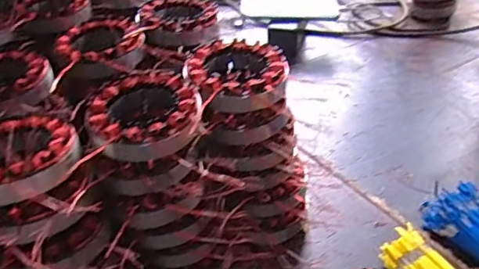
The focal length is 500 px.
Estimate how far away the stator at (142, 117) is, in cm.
40.1
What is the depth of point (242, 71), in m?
0.421
